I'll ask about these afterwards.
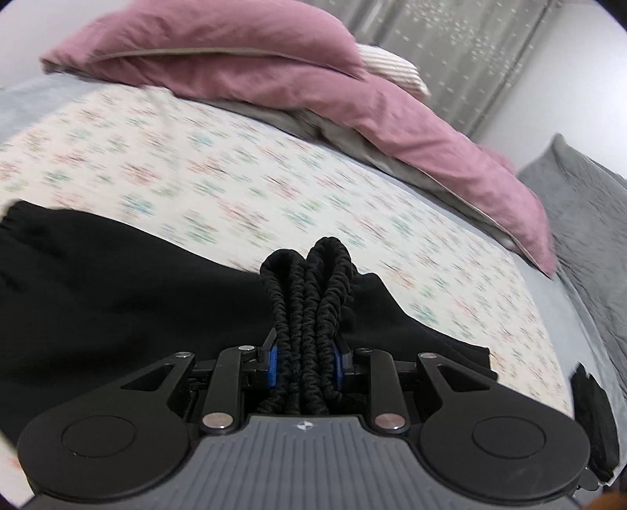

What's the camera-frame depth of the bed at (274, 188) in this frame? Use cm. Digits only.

36.9

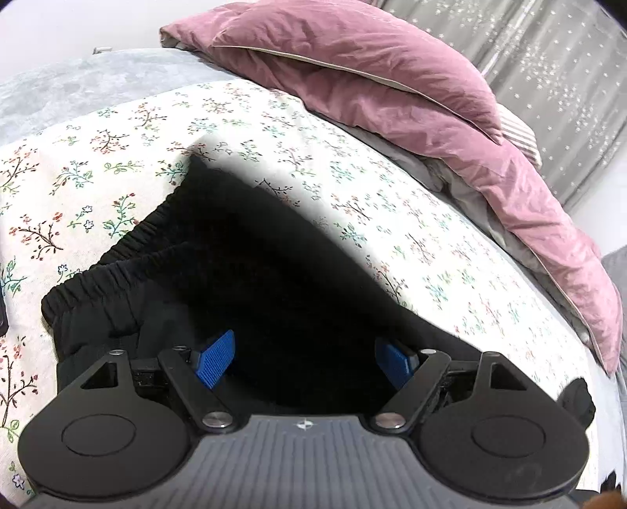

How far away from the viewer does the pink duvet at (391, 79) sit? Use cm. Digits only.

45.6

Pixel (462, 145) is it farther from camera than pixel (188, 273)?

yes

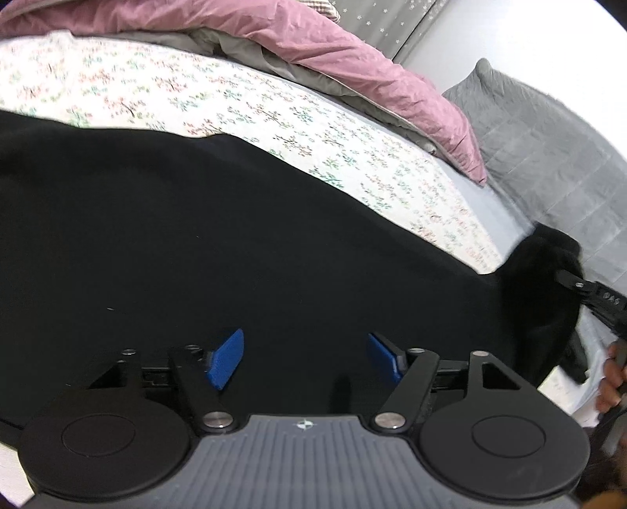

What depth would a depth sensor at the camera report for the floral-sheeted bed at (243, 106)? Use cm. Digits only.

33.7

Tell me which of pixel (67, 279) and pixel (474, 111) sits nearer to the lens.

pixel (67, 279)

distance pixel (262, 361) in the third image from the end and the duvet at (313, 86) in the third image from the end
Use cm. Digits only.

58.3

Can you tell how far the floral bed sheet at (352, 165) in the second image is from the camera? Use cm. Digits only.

41.3

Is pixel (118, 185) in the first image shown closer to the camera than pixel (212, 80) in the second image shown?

yes

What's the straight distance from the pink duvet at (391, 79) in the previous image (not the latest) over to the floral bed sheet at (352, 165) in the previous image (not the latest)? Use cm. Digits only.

23.4

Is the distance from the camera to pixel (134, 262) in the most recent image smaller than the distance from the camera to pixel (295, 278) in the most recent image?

yes

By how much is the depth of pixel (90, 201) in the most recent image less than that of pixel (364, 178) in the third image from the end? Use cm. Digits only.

39.4

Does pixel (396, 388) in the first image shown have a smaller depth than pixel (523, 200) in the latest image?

yes

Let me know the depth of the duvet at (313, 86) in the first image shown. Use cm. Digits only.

51.8

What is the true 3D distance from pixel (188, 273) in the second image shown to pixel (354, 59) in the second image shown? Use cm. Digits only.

51.0

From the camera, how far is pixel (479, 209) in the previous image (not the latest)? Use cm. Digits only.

52.1

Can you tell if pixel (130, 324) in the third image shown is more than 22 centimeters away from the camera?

no

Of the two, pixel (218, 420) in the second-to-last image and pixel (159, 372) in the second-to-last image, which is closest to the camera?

pixel (218, 420) in the second-to-last image

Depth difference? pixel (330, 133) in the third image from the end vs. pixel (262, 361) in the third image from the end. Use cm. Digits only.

49.0

